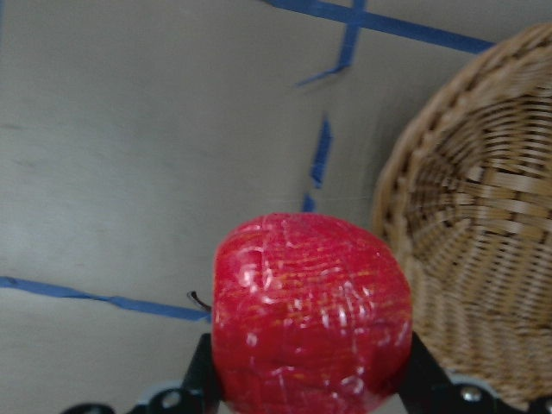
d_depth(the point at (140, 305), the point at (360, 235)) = 17 centimetres
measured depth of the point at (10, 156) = 29 centimetres
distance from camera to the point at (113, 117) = 28 centimetres
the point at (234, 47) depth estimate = 27 centimetres
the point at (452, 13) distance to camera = 27 centimetres
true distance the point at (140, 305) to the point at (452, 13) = 31 centimetres
